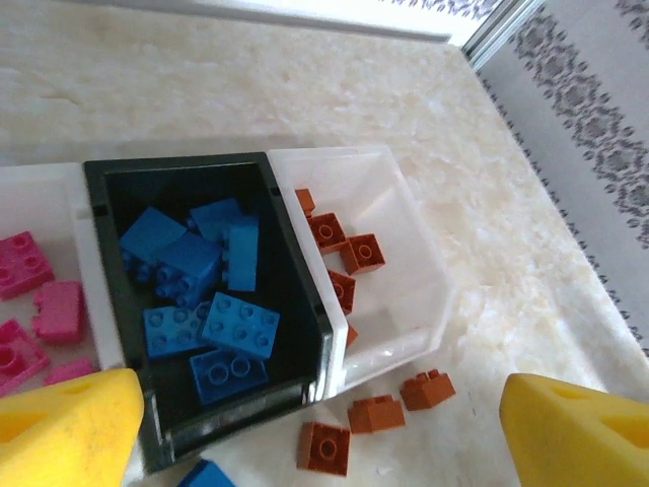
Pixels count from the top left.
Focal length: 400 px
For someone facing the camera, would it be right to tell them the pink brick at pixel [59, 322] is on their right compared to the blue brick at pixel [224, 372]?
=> yes
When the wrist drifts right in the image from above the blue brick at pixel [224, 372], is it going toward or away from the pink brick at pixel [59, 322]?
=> away from
